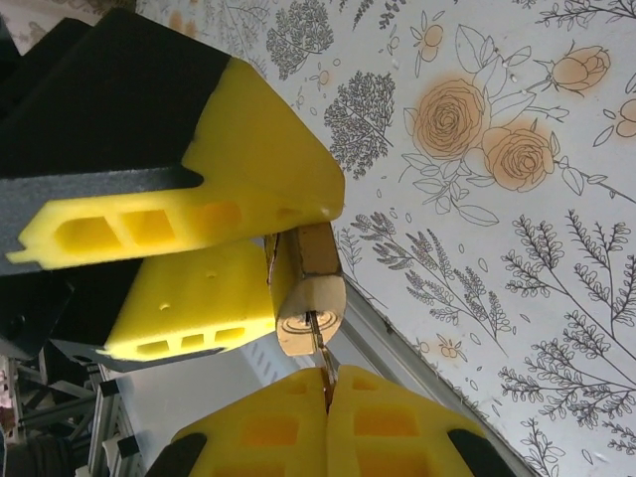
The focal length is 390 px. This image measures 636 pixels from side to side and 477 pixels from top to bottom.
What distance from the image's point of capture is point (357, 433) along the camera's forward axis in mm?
67

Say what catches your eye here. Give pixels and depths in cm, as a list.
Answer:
- padlock [310,299]: 8.9 cm

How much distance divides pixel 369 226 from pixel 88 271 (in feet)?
0.504

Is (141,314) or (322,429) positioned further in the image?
(141,314)

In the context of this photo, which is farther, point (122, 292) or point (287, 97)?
point (287, 97)

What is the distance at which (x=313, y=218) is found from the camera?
8.7 centimetres

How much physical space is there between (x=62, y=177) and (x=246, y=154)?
31 mm

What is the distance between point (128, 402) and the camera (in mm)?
653

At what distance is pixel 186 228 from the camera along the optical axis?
0.257 ft

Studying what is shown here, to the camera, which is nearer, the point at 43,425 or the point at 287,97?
the point at 287,97

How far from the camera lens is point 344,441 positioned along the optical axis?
0.199ft

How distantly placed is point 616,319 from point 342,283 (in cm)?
12.5

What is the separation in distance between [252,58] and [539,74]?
0.742 feet

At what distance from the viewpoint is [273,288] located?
96mm

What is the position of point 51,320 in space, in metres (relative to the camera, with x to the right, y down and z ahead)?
(-0.080, 0.024, 0.113)

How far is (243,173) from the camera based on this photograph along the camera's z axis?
0.072 m

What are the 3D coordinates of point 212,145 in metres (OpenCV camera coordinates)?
(-0.020, -0.017, 0.070)

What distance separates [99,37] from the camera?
0.081 meters
